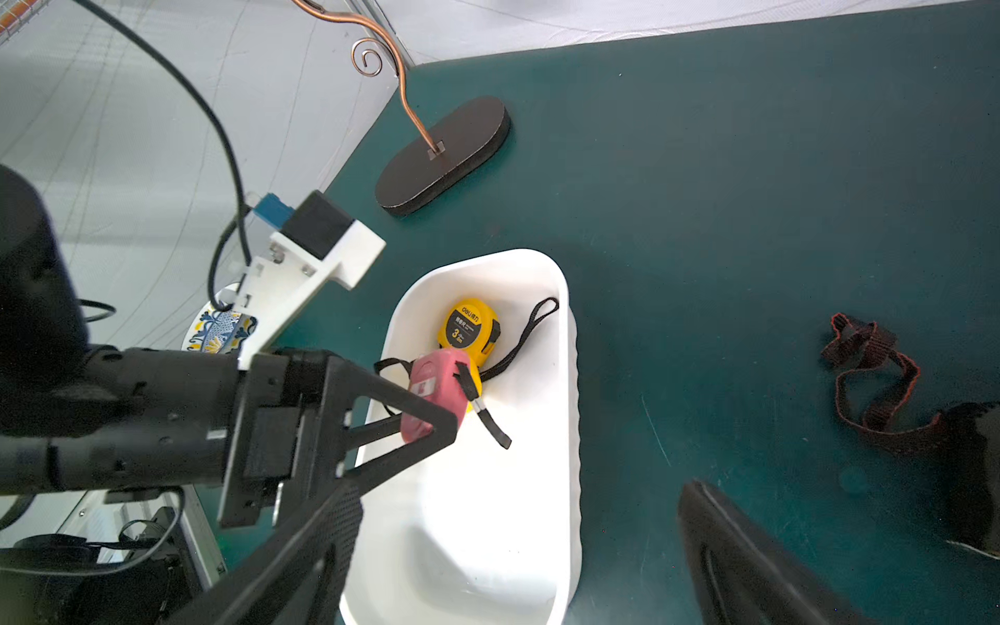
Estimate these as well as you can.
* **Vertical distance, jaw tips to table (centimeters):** 18
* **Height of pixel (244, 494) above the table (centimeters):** 18
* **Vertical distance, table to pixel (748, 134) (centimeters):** 0
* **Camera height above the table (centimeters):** 28
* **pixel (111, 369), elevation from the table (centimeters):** 22
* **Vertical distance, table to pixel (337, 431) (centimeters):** 16
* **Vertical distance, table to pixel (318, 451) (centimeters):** 17
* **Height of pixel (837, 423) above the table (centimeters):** 0
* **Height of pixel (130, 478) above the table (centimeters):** 20
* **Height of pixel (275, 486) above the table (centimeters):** 17
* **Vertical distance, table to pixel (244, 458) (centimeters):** 18
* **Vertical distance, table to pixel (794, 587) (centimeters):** 19
